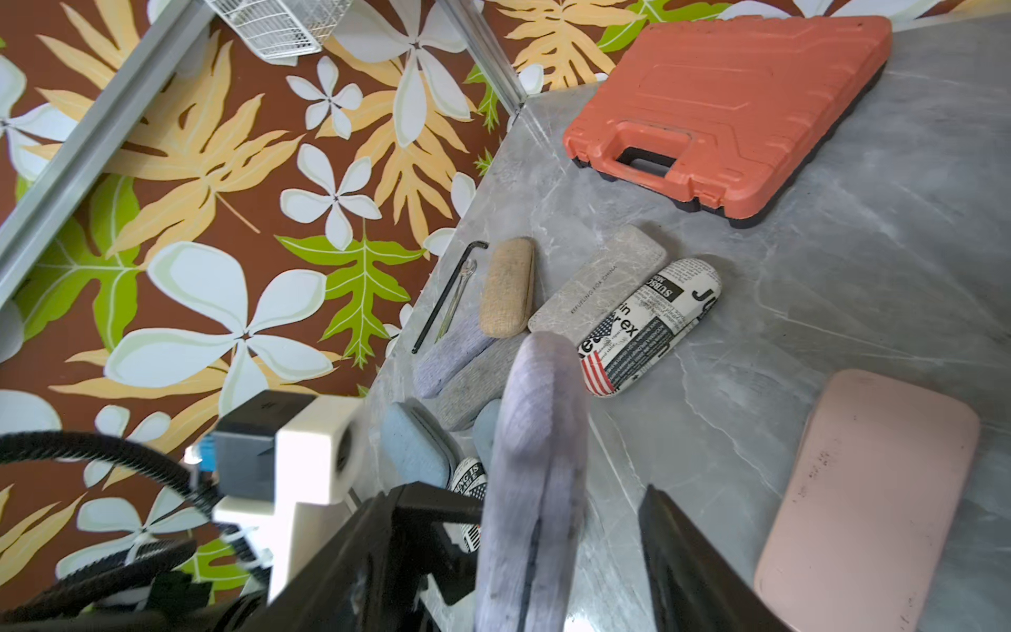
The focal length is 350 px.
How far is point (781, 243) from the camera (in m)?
0.330
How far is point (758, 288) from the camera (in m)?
0.326
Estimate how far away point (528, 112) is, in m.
0.662
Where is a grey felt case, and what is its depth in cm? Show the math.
Location: (630, 255)
Edges: (578, 269), (614, 308)
Size in pixels = √((614 - 578)² + (308 - 269)²) = 53 px
Physical size ≈ 6.0 cm
Depth = focal length × physical size / size in pixels = 350 × 6.0 / 53 = 39.6 cm
